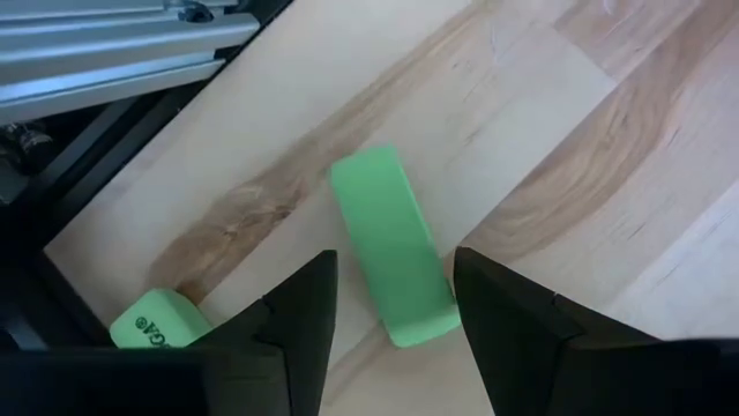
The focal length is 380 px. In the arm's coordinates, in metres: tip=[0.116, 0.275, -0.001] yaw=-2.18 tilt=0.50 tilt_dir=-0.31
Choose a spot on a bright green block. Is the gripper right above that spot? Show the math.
Bright green block: pixel (390, 245)
Where the gripper would land: (404, 269)
Error right in the picture ≈ -0.003 m
Error up in the picture ≈ 0.006 m
Picture right, in the arm's axes = (cos(yaw), sin(yaw)) = (cos(-2.18), sin(-2.18)) = (-0.572, -0.820)
Picture up, in the arm's axes = (-sin(yaw), cos(yaw)) = (0.820, -0.572)
Move = error right × picture right + error up × picture up = -0.003 × (-0.572, -0.820) + 0.006 × (0.820, -0.572) = (0.007, -0.001) m
Goal = tip + move = (0.116, 0.275) + (0.007, -0.001) = (0.123, 0.274) m
Length of the move = √(0.007² + (-0.001)²) = 0.007 m
Lined up (within 0.02 m)? 0.007 < 0.02, so yes
